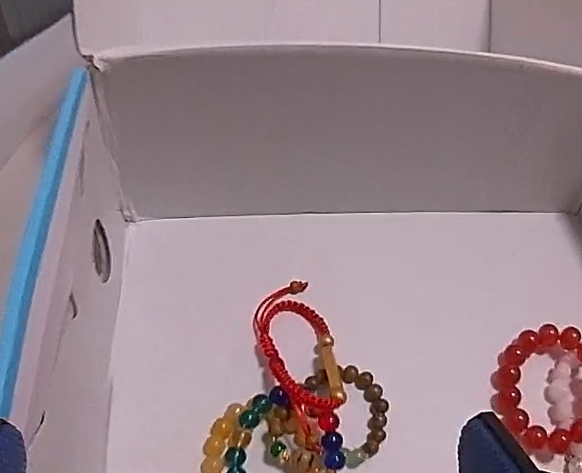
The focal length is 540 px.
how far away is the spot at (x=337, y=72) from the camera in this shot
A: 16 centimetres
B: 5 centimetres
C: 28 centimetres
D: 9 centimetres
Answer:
C: 28 centimetres
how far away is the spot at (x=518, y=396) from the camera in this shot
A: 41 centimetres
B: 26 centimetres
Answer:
B: 26 centimetres
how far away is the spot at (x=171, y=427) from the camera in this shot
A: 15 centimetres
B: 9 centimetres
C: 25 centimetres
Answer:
C: 25 centimetres
